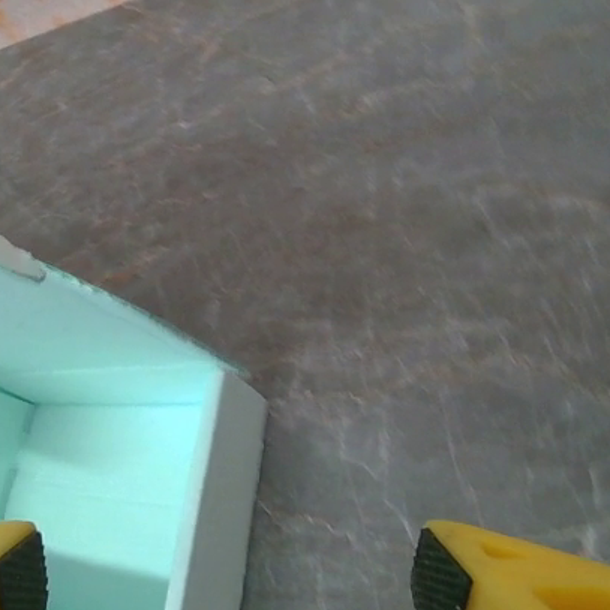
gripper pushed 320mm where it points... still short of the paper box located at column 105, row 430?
no
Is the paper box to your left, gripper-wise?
yes
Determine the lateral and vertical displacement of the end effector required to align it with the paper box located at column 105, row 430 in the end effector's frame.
left: 60mm, down: 99mm
